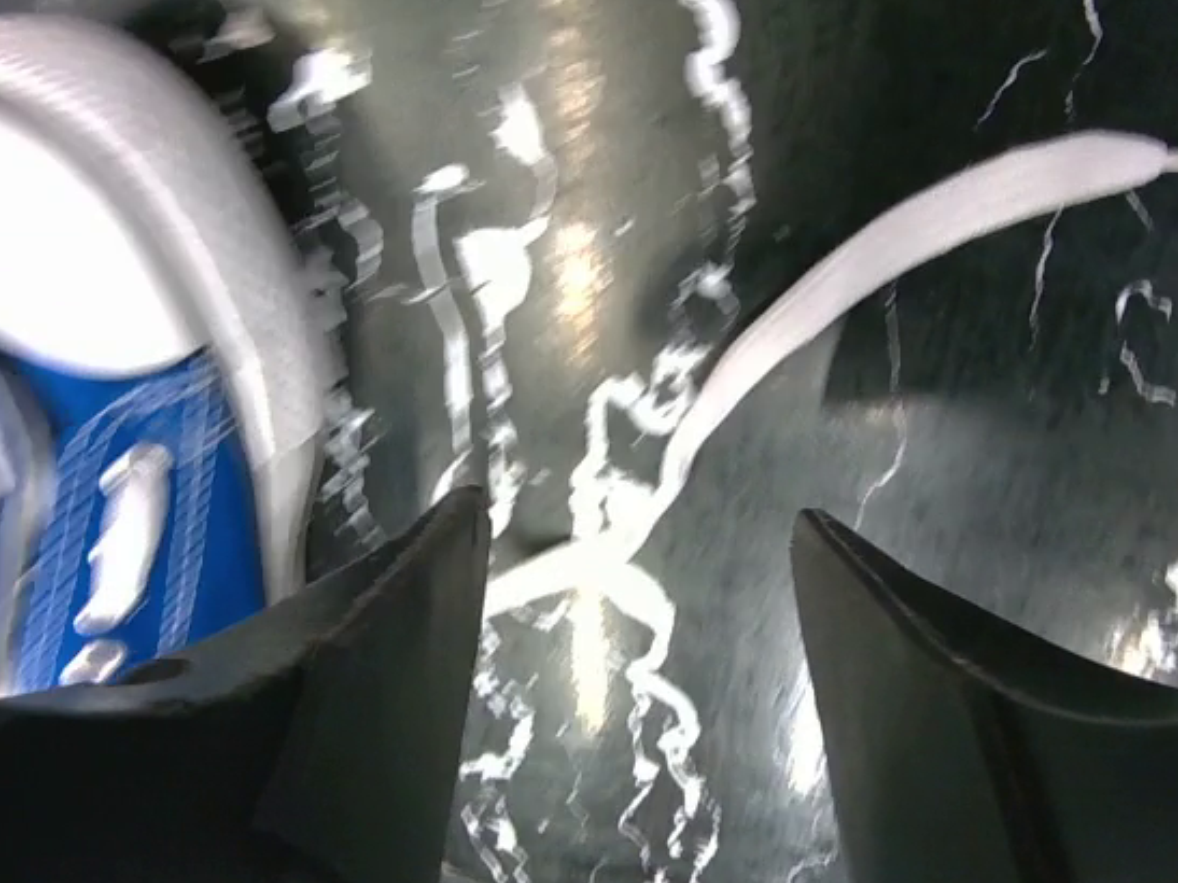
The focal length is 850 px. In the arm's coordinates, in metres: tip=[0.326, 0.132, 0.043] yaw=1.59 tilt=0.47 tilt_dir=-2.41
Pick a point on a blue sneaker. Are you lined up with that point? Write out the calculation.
Blue sneaker: pixel (123, 274)
Going straight down, the gripper lands at: (687, 429)
Offset right in the picture ≈ -0.095 m
Offset up in the picture ≈ 0.040 m
Picture right, in the arm's axes = (cos(yaw), sin(yaw)) = (cos(1.59), sin(1.59)) = (-0.019, 1.000)
Picture up, in the arm's axes = (-sin(yaw), cos(yaw)) = (-1.000, -0.019)
Move = offset right * picture right + offset up * picture up = -0.095 * (-0.019, 1.000) + 0.040 * (-1.000, -0.019) = (-0.038, -0.096) m
Target = tip + move = (0.326, 0.132) + (-0.038, -0.096) = (0.288, 0.036) m
Distance to move = sqrt((-0.038)^2 + (-0.096)^2) = 0.103 m
Lined up (within 0.02 m)? 0.103 >= 0.02, so no
